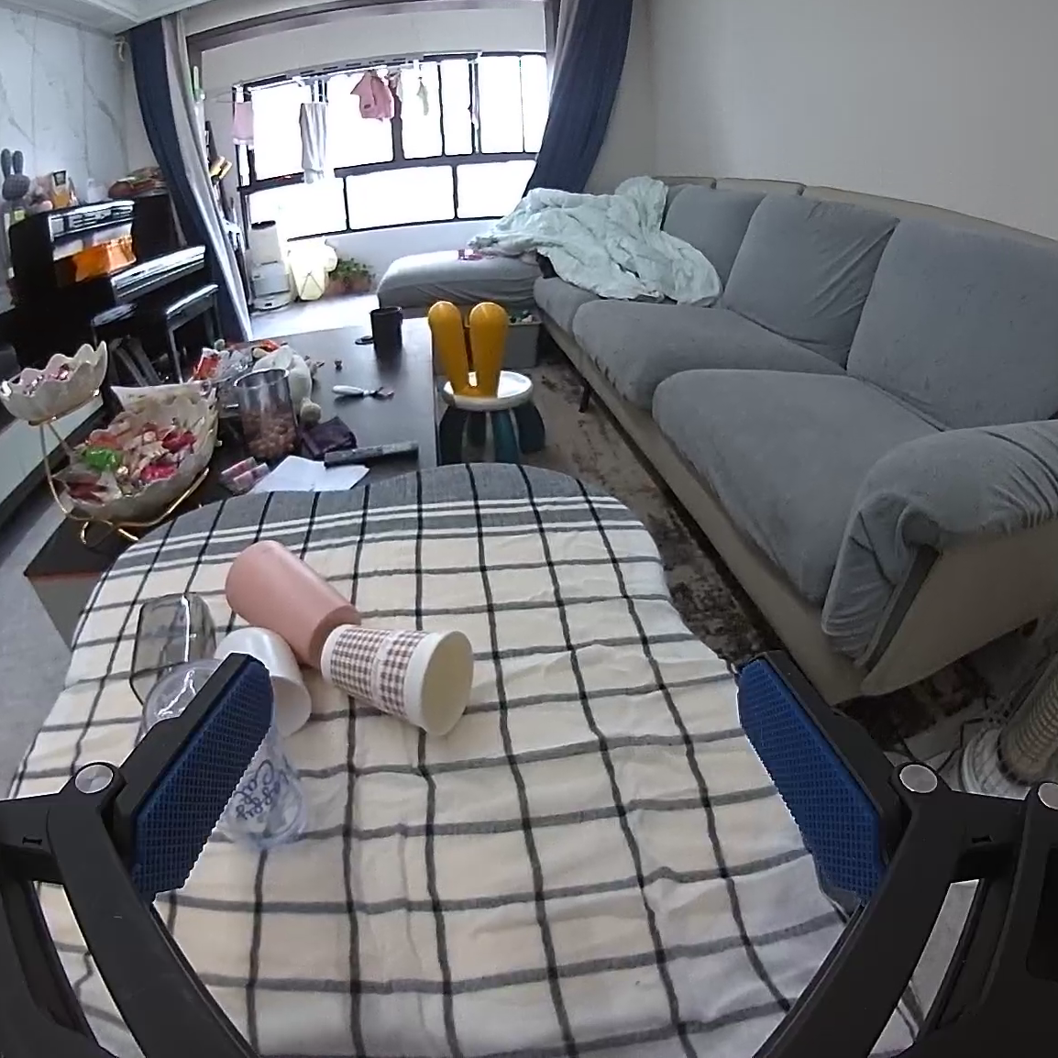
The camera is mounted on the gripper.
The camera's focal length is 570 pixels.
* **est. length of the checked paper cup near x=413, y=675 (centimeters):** 10.7
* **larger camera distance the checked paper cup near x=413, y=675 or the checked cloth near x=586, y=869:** checked paper cup
